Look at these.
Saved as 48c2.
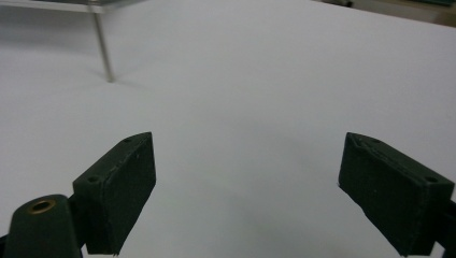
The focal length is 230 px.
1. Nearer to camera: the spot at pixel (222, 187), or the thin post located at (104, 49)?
The spot at pixel (222, 187)
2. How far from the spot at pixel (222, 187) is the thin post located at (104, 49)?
0.175 m
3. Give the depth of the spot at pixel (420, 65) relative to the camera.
0.257 m
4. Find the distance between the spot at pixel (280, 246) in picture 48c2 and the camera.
0.130 m
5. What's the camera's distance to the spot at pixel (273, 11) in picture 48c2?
0.340 m
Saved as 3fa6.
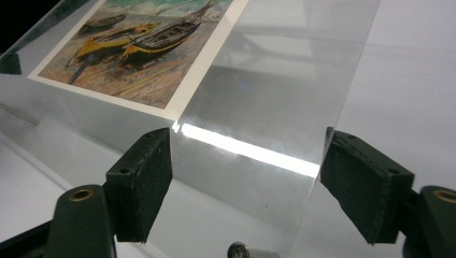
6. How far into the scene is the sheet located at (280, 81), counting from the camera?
0.216 m
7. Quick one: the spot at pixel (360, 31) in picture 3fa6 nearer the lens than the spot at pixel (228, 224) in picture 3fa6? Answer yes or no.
No
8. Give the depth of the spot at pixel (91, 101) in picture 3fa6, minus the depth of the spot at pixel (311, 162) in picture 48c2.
0.108 m
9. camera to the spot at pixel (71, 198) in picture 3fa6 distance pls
0.063 m
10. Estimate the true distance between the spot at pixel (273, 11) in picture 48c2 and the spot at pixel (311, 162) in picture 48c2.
0.261 m
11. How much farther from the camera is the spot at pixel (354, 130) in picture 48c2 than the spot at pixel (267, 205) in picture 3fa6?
0.040 m
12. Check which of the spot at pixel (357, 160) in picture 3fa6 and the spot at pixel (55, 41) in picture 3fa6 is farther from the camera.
The spot at pixel (55, 41) in picture 3fa6
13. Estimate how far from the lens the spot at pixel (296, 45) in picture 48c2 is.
0.276 m
